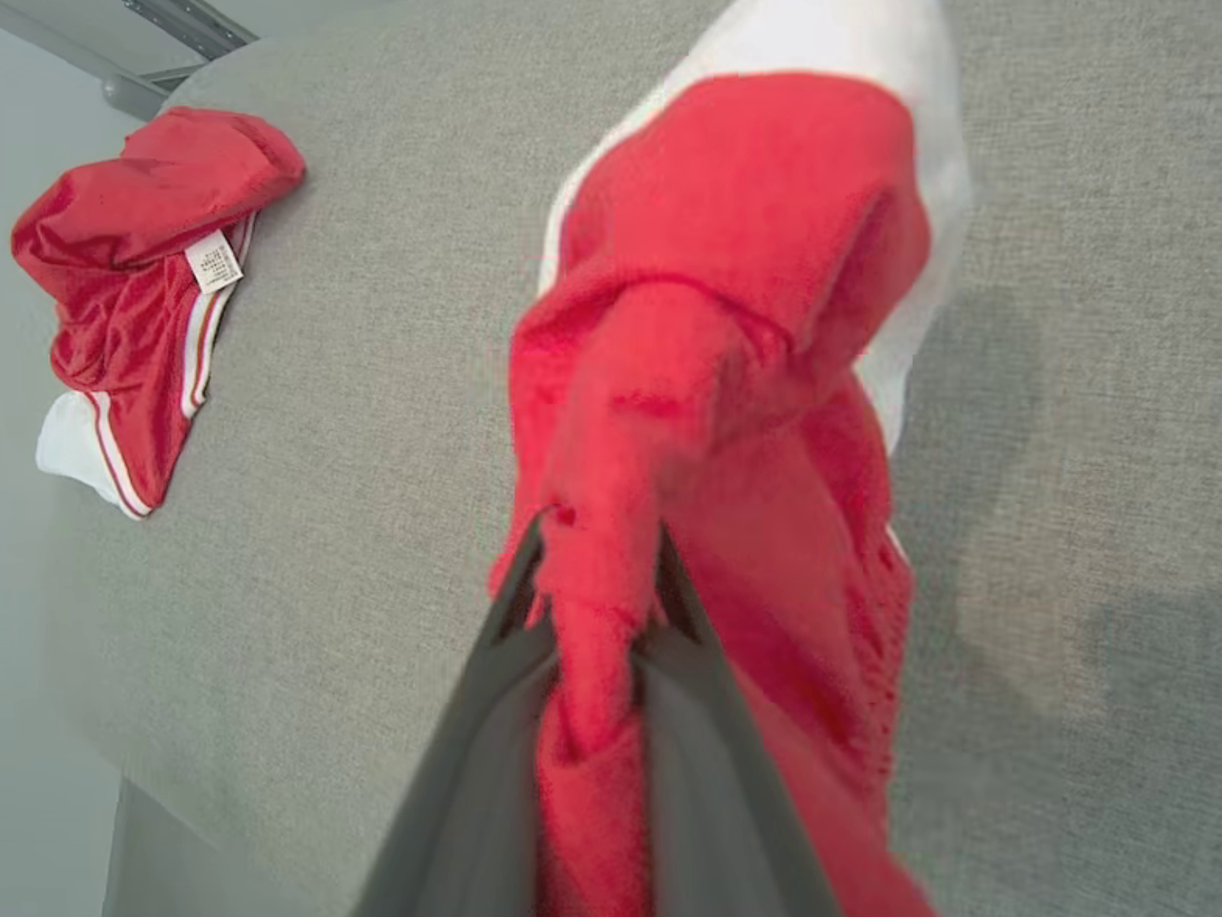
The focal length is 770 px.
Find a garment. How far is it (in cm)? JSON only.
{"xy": [209, 165], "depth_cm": 43.5}
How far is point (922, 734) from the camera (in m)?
0.23
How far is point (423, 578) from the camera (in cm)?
33.9
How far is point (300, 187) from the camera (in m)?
0.44
